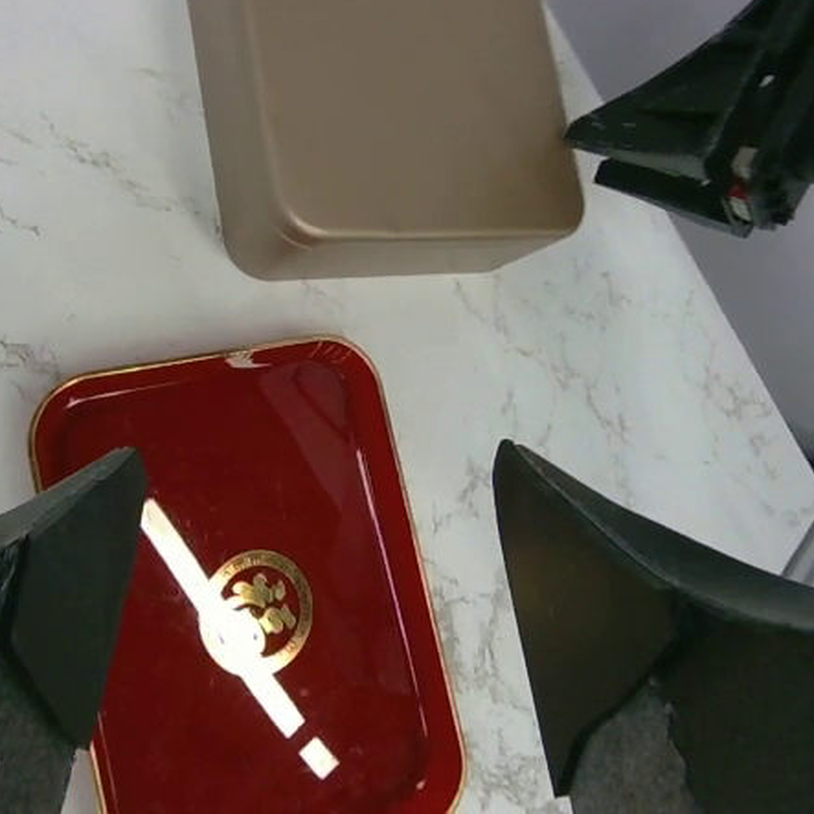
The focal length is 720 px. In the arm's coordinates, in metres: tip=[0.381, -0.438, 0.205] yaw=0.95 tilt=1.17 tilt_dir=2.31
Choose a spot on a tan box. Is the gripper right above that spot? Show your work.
Tan box: pixel (379, 78)
Where the gripper would land: (130, 512)
Gap right in the image: about 0.088 m
Gap up in the image: about 0.196 m
Image right, in the arm's axes = (cos(yaw), sin(yaw)) = (cos(0.95), sin(0.95)) = (0.582, 0.813)
Image up, in the arm's axes = (-sin(yaw), cos(yaw)) = (-0.813, 0.582)
Move = gap right * image right + gap up * image up = 0.088 * (0.582, 0.813) + 0.196 * (-0.813, 0.582) = (-0.108, 0.186) m
Goal = tip + move = (0.381, -0.438) + (-0.108, 0.186) = (0.273, -0.252) m
Distance to move = sqrt((-0.108)^2 + 0.186^2) = 0.215 m
Lined up (within 0.02 m)? 0.215 >= 0.02, so no
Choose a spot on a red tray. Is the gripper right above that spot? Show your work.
Red tray: pixel (302, 699)
Where the gripper would land: (130, 512)
Gap right in the image: about 0.084 m
Gap up in the image: about -0.085 m
Image right, in the arm's axes = (cos(yaw), sin(yaw)) = (cos(0.95), sin(0.95)) = (0.582, 0.813)
Image up, in the arm's axes = (-sin(yaw), cos(yaw)) = (-0.813, 0.582)
Move = gap right * image right + gap up * image up = 0.084 * (0.582, 0.813) + (-0.085) * (-0.813, 0.582) = (0.118, 0.019) m
Goal = tip + move = (0.381, -0.438) + (0.118, 0.019) = (0.499, -0.419) m
Distance to move = sqrt(0.118^2 + 0.019^2) = 0.120 m
Lined up (within 0.02 m)? 0.120 >= 0.02, so no
